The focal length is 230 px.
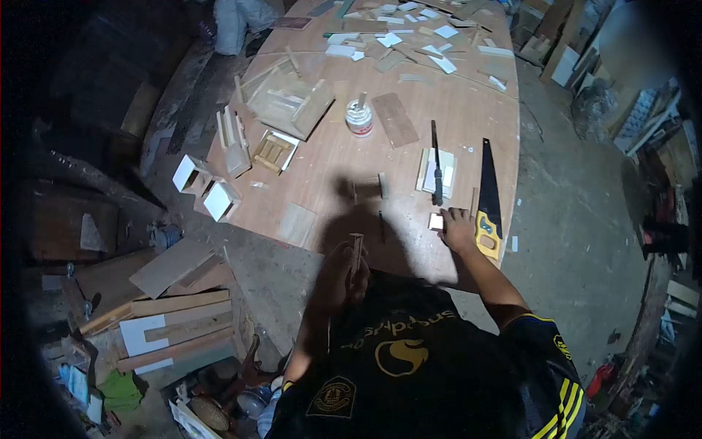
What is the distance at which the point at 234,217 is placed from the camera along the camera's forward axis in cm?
73.4

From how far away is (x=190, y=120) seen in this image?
5.591 ft

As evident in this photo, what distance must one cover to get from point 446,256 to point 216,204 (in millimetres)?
801

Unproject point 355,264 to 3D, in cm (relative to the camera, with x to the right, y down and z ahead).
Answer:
(-1.3, 5.8, 35.0)

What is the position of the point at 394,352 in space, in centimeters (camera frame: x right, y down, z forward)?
(4.7, 18.4, 29.4)

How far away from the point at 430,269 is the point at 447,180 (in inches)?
11.07

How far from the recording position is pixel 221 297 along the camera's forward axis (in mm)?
1432

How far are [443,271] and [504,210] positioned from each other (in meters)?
0.30

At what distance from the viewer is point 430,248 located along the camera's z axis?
0.69 meters

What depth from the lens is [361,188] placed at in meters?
0.73

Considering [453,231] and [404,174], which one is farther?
[404,174]

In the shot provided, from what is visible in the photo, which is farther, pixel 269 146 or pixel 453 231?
pixel 269 146

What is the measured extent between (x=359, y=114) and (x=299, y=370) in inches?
25.14

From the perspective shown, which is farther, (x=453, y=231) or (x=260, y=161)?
(x=260, y=161)

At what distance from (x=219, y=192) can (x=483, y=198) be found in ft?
2.98

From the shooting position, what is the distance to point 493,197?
2.197 ft

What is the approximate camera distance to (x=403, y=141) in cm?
68.9

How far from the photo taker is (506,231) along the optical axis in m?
0.67

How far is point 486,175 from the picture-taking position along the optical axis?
2.210ft

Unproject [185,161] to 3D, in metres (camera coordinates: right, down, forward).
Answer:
(-0.617, -0.228, 0.575)

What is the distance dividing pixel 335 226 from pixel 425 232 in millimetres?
288
